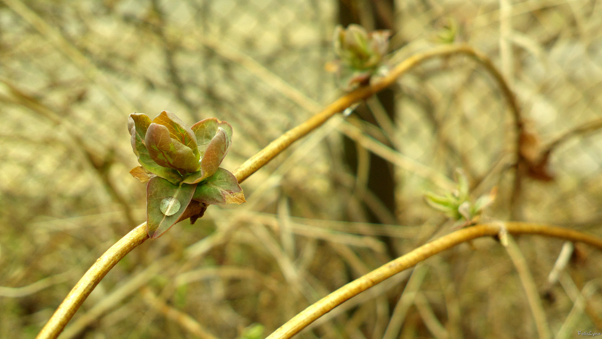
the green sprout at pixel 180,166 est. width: 0.020 m
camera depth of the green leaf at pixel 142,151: 0.084 m
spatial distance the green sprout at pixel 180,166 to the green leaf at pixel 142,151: 0.008 m
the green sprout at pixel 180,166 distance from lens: 0.084 m
